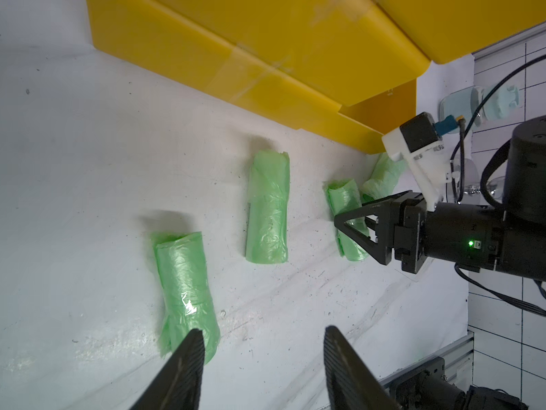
Euclidean distance, fingertips → the green roll near column 266, row 249 (m)? Roughly is fine.
Answer: 0.13 m.
